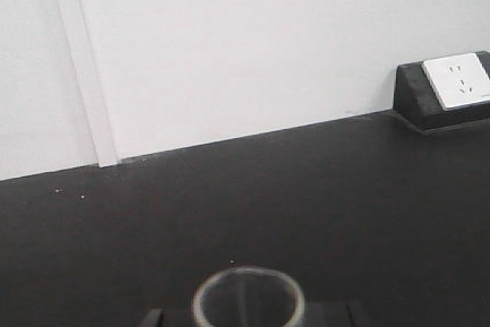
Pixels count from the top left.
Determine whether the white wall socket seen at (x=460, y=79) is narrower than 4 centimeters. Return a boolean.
false

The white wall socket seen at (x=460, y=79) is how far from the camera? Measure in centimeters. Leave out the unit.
80.1

